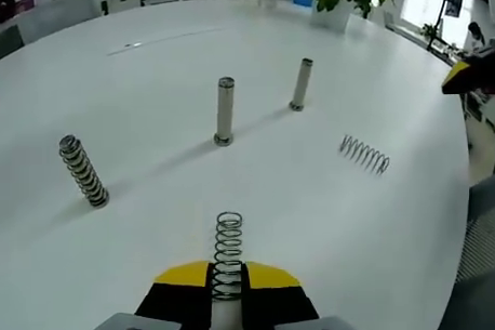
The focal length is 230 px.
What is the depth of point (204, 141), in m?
0.201
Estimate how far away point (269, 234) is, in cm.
14.2
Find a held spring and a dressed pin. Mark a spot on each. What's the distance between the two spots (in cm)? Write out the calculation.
Held spring: at (228, 251), depth ≈ 13.2 cm
Dressed pin: at (83, 170), depth ≈ 12.0 cm
Offset across the image ≈ 10.2 cm
Depth offset = 13.2 − 12.0 = 1.2 cm
Distance = √(offset across the image² + depth offset²) = √(10.2² + 1.2²) = 10.3 cm
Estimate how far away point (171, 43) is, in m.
0.391
